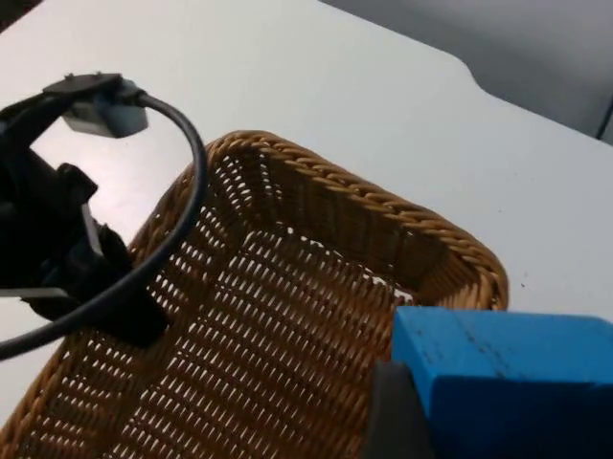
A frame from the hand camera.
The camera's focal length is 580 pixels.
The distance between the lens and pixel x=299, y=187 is 431 mm.
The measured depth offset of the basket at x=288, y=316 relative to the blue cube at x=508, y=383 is 358 mm.
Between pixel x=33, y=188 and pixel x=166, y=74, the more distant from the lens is pixel x=166, y=74.
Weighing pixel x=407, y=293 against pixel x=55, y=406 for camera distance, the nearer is pixel x=55, y=406.
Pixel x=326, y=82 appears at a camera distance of 609 mm.
